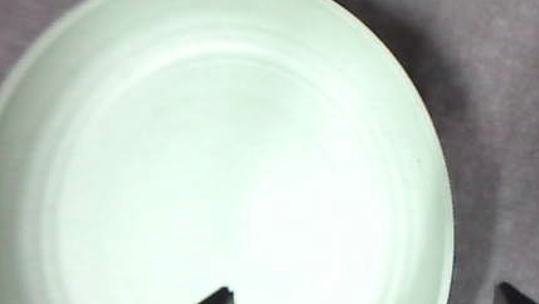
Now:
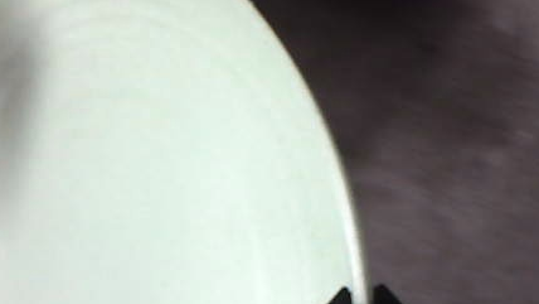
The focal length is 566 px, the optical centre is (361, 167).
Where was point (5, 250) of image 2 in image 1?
out of view
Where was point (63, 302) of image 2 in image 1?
out of view
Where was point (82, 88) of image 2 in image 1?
out of view
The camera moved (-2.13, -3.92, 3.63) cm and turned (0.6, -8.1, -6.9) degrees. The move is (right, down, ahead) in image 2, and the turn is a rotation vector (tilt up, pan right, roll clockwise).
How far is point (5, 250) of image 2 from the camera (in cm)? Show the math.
Same point in image 1: out of view, so can't triangulate
Estimated depth ≈ 18.6 cm
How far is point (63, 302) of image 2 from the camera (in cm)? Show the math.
Same point in image 1: out of view, so can't triangulate
Estimated depth ≈ 17.6 cm
